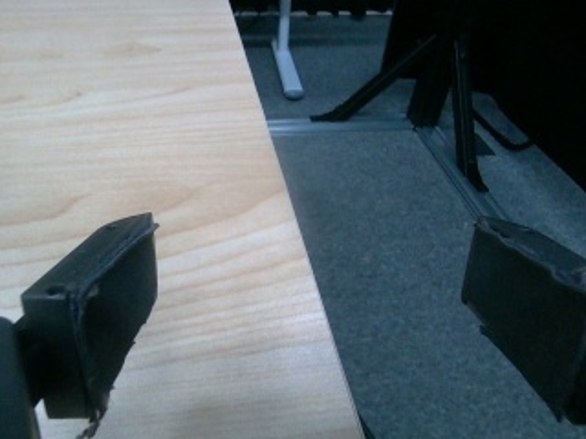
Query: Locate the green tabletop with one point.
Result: I don't see any green tabletop in this image.
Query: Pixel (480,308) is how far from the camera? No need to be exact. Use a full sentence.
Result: Seen from the camera, pixel (480,308) lies at a depth of 0.09 m.
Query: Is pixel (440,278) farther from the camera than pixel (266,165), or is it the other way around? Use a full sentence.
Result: For pixel (440,278) versus pixel (266,165), the deeper object is pixel (440,278).
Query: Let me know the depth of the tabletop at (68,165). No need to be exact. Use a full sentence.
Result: Looking through the camera, the tabletop at (68,165) is about 0.19 m away.
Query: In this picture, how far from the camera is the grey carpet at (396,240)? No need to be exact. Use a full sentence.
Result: From where the picture was taken, the grey carpet at (396,240) is about 1.01 m away.
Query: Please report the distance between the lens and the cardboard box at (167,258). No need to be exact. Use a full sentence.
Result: I can't see the cardboard box here.
